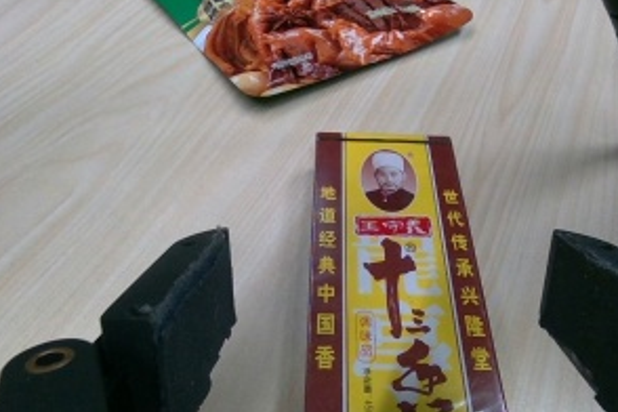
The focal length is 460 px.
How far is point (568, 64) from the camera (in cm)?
28.0
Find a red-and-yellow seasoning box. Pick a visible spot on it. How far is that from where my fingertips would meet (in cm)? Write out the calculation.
Where the fingertips would meet: at (387, 259), depth ≈ 11.4 cm
Red-and-yellow seasoning box: at (402, 377), depth ≈ 13.3 cm
Forward = object depth − fingertip depth = 13.3 − 11.4 = 1.9 cm
Right of the fingertips ≈ 0.6 cm
Down from the fingertips ≈ 3.6 cm
Total distance = √(forward² + right² + down²) = √(1.9² + 0.6² + 3.6²) = 4.1 cm
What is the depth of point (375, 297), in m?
0.15
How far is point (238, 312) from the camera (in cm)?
16.9
